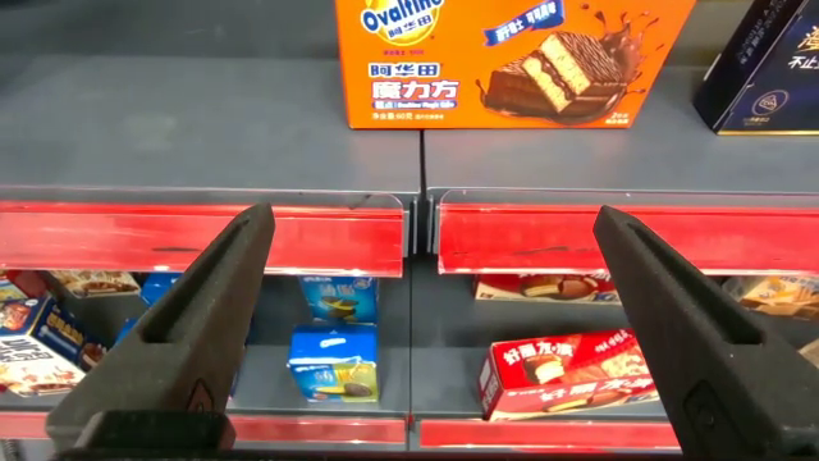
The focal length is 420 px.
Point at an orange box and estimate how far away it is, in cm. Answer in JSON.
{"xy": [456, 63], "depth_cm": 23.3}
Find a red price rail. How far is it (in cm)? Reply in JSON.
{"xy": [337, 241], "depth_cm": 24.1}
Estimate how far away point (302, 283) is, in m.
0.535
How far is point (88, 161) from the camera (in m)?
0.245
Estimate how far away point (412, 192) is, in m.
0.233
